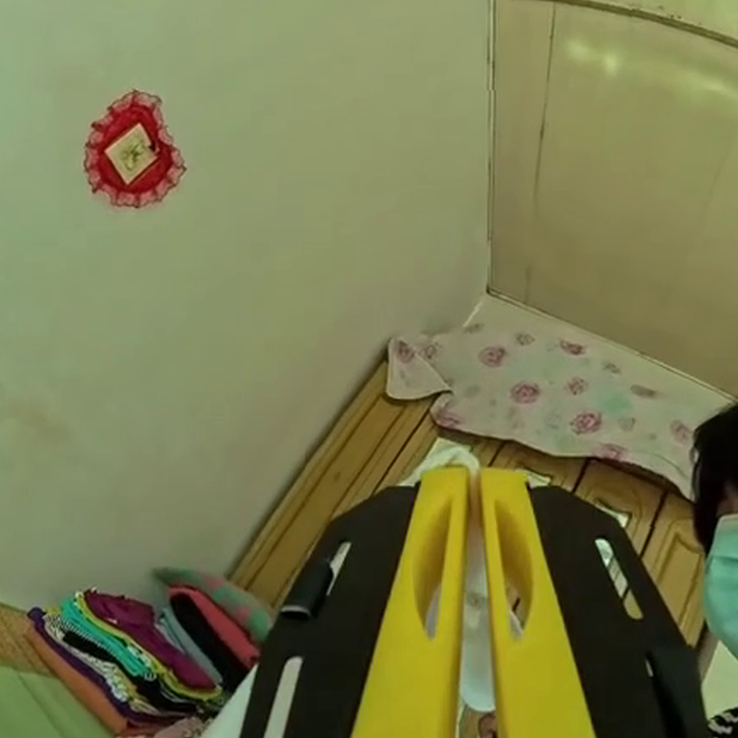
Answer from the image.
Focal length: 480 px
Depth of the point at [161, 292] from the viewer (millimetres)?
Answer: 1663
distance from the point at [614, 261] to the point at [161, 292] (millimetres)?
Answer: 2625
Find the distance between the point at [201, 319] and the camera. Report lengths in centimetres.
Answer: 185.2
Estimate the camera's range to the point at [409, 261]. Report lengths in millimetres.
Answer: 2859
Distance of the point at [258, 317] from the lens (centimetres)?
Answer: 208.8
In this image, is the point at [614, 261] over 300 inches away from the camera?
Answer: No.
